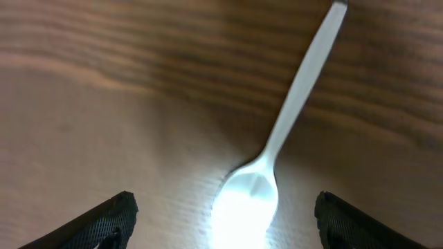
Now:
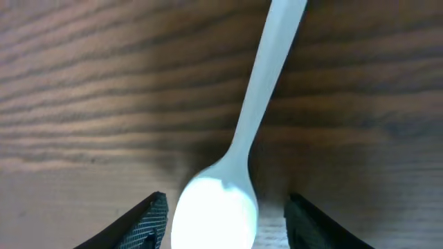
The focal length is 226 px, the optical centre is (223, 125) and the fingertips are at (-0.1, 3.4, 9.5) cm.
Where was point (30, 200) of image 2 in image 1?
[83, 115]
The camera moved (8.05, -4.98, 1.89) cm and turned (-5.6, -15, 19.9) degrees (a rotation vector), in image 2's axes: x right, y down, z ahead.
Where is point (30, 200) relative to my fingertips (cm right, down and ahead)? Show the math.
Same point in image 1: (83, 115)
Lens distortion: small
With the camera's turn undone = (83, 115) rotated by (5.6, 15, -19.9) degrees = (155, 129)
Parallax in x = 155 − 30 = 125 px
Pixels from centre = 155 − 223 = -68 px
Depth = (focal length × move right − pixels from centre × move ahead) / parallax = (226 × 8.05 − (-68) × 1.89) / 125 = (1819.3 − (-128.52)) / 125 = 1947.82 / 125 = 15.6 cm
Right of the camera ≈ -13.5 cm
Down from the camera ≈ 5.3 cm
Offset = (right, down, depth) − fingertips = (-13.5, 5.3, 15.6) − (-0.1, 3.4, 9.5) = (-13.4, 1.9, 6.1) cm
Between the fingers? no
